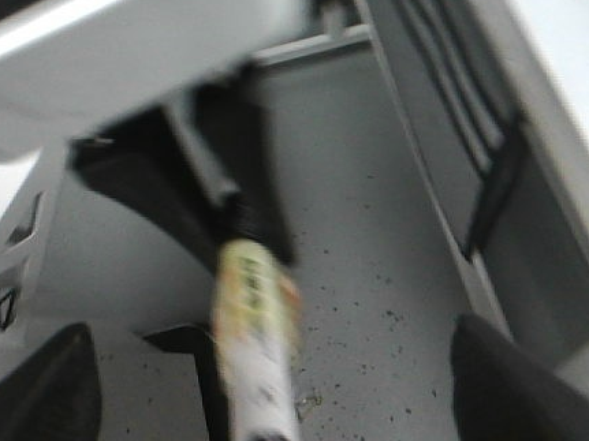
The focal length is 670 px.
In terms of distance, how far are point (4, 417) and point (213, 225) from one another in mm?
140

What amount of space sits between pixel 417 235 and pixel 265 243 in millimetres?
994

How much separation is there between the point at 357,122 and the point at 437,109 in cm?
66.0

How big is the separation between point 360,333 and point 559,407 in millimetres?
1055

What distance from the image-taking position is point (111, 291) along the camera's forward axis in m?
1.238

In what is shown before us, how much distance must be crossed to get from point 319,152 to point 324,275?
245 millimetres

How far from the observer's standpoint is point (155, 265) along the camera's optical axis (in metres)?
1.251

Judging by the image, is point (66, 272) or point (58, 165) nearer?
point (58, 165)

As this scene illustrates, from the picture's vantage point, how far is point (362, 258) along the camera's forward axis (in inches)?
46.35

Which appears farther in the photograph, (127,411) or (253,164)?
(127,411)

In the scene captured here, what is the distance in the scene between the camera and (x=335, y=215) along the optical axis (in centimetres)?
121.7

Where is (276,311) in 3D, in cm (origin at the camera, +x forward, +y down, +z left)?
(18.7, 2.5, 0.5)

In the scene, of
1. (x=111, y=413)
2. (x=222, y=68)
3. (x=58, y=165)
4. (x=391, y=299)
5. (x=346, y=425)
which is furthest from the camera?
(x=391, y=299)

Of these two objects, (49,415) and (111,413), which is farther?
(111,413)

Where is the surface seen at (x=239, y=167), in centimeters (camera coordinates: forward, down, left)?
(19.4, -1.6, 1.6)

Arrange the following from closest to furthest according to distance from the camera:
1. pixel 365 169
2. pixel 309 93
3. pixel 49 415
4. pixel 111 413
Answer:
pixel 49 415, pixel 111 413, pixel 365 169, pixel 309 93

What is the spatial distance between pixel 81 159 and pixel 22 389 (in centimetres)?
10.3

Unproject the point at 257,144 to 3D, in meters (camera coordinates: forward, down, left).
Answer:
(0.189, -0.022, 0.011)

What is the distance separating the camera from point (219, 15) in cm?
9.8

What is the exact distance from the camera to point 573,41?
0.326 m

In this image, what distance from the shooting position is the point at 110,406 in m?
0.700

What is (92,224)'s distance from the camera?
51.25 inches

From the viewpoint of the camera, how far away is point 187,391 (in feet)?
2.963
